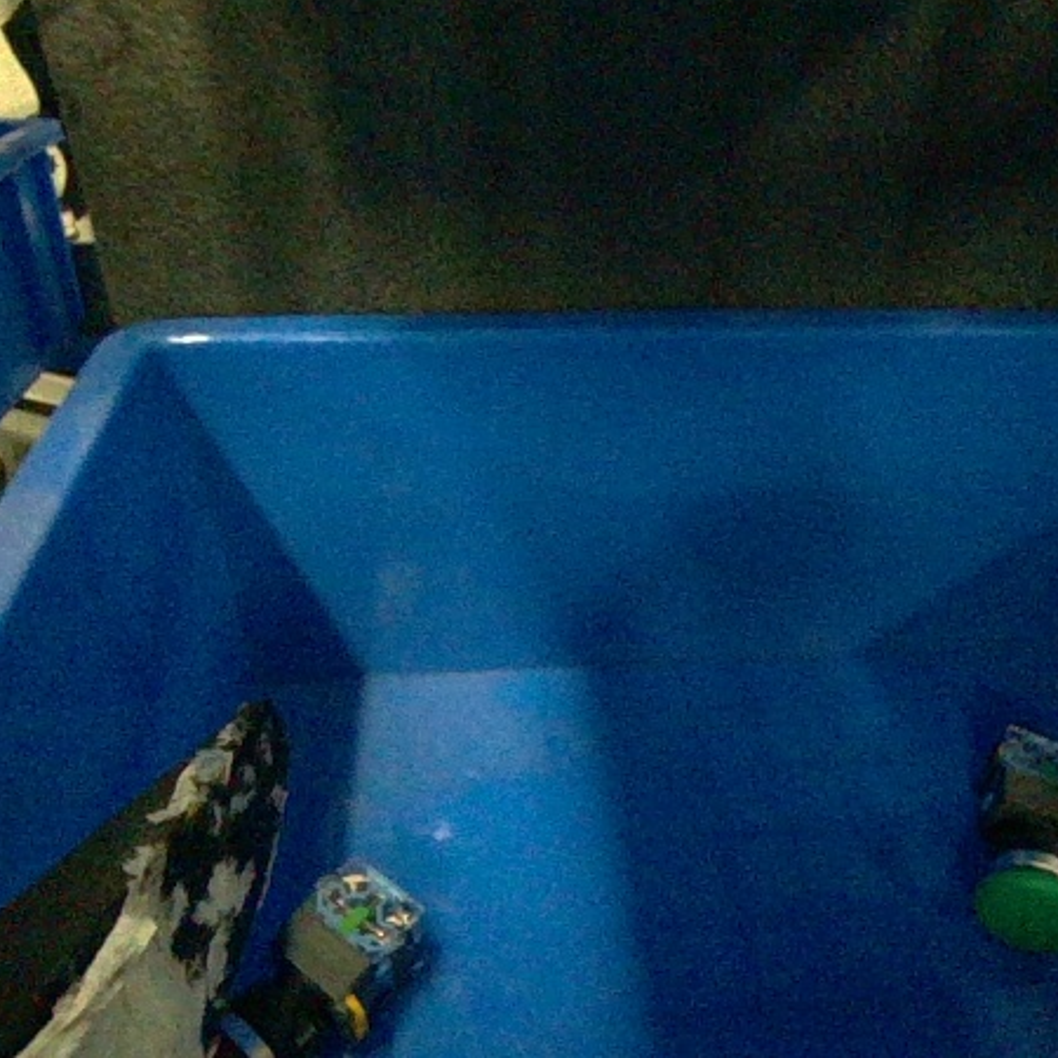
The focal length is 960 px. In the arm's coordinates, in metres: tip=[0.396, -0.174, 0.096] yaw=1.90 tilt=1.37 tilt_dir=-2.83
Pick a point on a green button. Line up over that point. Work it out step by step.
Green button: pixel (1038, 889)
Where the gripper would land: below the picture
Offset right in the picture: about 0.152 m
Offset up in the picture: about 0.089 m
Picture right, in the arm's axes = (cos(yaw), sin(yaw)) = (cos(1.90), sin(1.90)) = (-0.323, 0.946)
Picture up, in the arm's axes = (-sin(yaw), cos(yaw)) = (-0.946, -0.323)
Move = offset right * picture right + offset up * picture up = 0.152 * (-0.323, 0.946) + 0.089 * (-0.946, -0.323) = (-0.133, 0.115) m
Target = tip + move = (0.396, -0.174) + (-0.133, 0.115) = (0.263, -0.059) m
Length of the move = sqrt((-0.133)^2 + 0.115^2) = 0.176 m
Already lined up (within 0.02 m)? 0.176 >= 0.02, so no
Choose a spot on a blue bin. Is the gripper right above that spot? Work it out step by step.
Blue bin: pixel (607, 349)
Where the gripper would land: below the picture
Offset right in the picture: about 0.001 m
Offset up in the picture: about 0.225 m
Picture right, in the arm's axes = (cos(yaw), sin(yaw)) = (cos(1.90), sin(1.90)) = (-0.323, 0.946)
Picture up, in the arm's axes = (-sin(yaw), cos(yaw)) = (-0.946, -0.323)
Move = offset right * picture right + offset up * picture up = 0.001 * (-0.323, 0.946) + 0.225 * (-0.946, -0.323) = (-0.213, -0.072) m
Target = tip + move = (0.396, -0.174) + (-0.213, -0.072) = (0.183, -0.246) m
Length of the move = sqrt((-0.213)^2 + (-0.072)^2) = 0.225 m
Lined up (within 0.02 m)? 0.225 >= 0.02, so no
